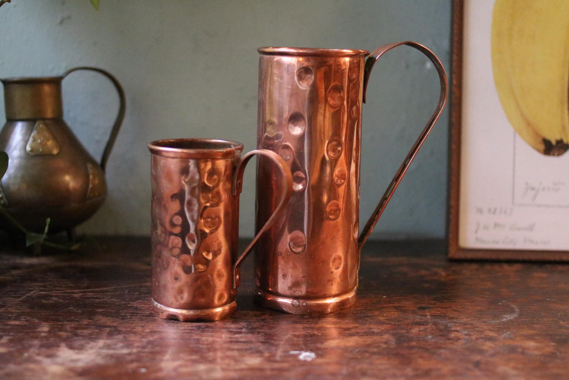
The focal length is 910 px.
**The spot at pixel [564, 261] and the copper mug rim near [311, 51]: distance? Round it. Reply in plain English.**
13 inches

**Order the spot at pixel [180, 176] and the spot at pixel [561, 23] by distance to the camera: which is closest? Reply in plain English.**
The spot at pixel [180, 176] is nearer the lens.

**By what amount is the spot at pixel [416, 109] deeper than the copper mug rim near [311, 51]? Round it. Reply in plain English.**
9 inches behind.

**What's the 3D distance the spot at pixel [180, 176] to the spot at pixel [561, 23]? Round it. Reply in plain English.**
Looks like 15 inches.

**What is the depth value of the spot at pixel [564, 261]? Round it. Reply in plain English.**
The spot at pixel [564, 261] sits about 33 inches away.

